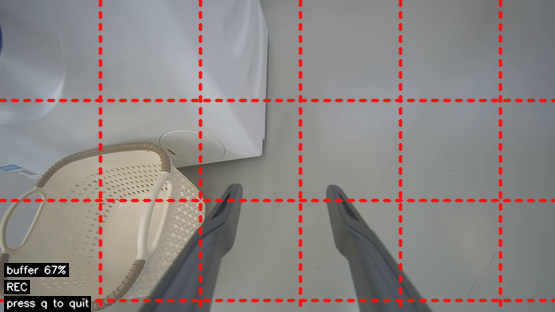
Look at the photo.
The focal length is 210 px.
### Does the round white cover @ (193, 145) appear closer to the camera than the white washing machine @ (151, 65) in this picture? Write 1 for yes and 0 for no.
0

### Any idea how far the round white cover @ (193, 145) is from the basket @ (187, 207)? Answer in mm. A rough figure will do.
About 107 mm

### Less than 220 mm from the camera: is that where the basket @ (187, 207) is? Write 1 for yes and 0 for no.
0

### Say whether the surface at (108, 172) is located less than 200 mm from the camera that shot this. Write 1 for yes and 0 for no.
0

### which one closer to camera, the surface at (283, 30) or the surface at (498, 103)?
The surface at (498, 103)

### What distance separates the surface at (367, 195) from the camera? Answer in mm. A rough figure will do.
About 335 mm

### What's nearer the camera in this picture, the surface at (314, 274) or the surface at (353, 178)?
The surface at (314, 274)

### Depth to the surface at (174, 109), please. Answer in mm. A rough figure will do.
About 282 mm

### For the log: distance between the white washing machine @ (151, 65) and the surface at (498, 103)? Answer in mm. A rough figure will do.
About 527 mm

